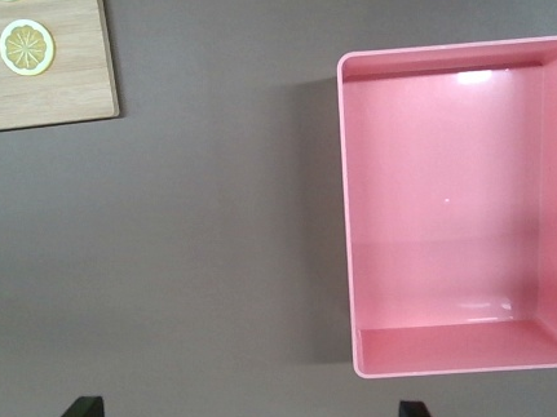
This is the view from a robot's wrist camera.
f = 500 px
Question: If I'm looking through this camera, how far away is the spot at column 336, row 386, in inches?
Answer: 24.2 inches.

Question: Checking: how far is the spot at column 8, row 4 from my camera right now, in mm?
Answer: 551 millimetres.

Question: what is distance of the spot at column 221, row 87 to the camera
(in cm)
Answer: 56.5 centimetres.

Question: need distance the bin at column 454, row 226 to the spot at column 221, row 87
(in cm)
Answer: 31.0 centimetres.

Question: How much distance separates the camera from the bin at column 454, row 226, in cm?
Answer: 57.5 centimetres.

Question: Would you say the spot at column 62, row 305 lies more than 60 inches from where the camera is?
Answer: No.

